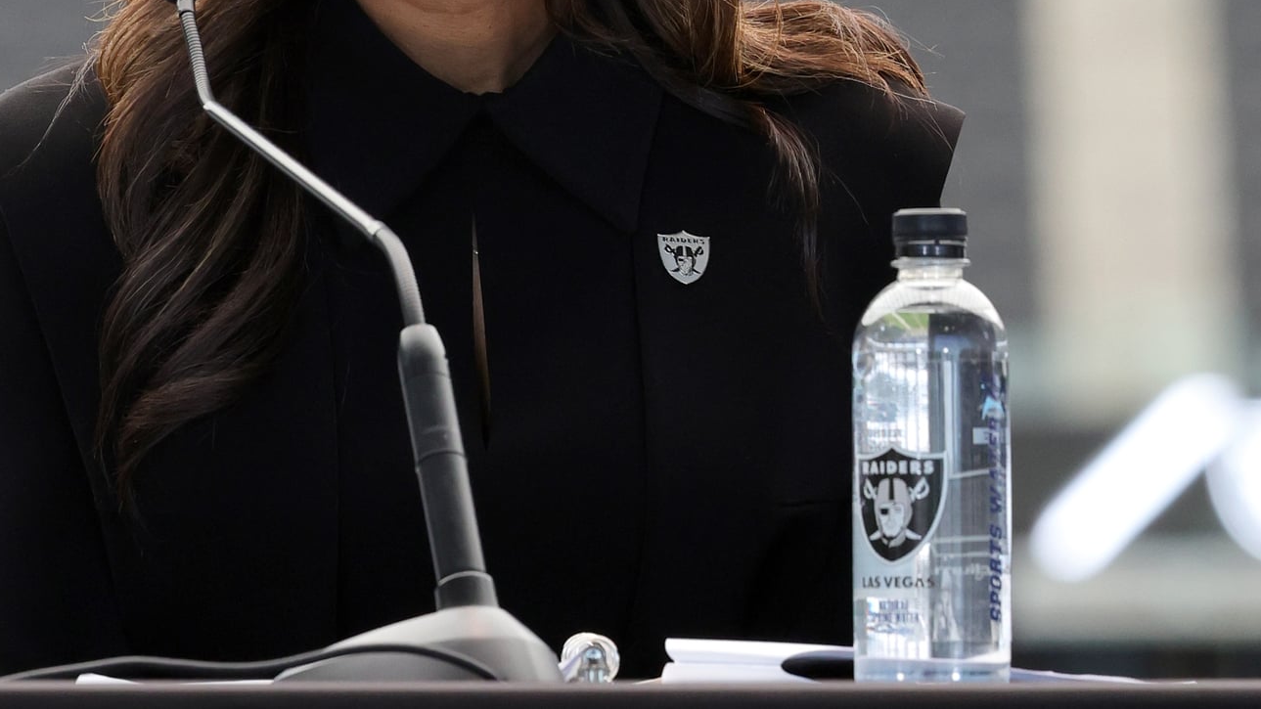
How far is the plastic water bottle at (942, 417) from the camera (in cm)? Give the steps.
Edge pixels: (934, 208), (931, 682)
Actual size ≈ 16.5 cm
Size in the image = √((934 − 931)² + (682 − 208)²) = 474 px
Focal length ≈ 13870 px
Distance from the camera = focal length × actual size / size in the image = 13870 × 16.5 / 474 = 482.8 cm
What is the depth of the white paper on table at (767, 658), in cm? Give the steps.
Edge pixels: (667, 661), (850, 661)
Actual size ≈ 6.4 cm
Size in the image = 850 − 667 = 183 px
Distance from the camera = focal length × actual size / size in the image = 13870 × 6.4 / 183 = 485.1 cm
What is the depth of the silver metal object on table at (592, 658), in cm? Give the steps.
Edge pixels: (559, 660), (620, 660)
Actual size ≈ 2.1 cm
Size in the image = 620 − 559 = 61 px
Distance from the camera = focal length × actual size / size in the image = 13870 × 2.1 / 61 = 477.5 cm
